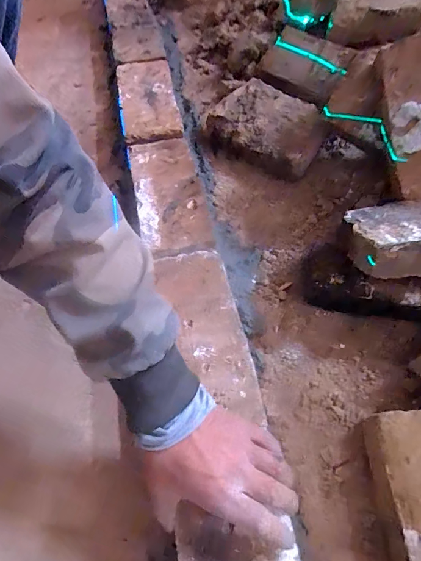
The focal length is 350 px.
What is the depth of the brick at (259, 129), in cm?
68.2
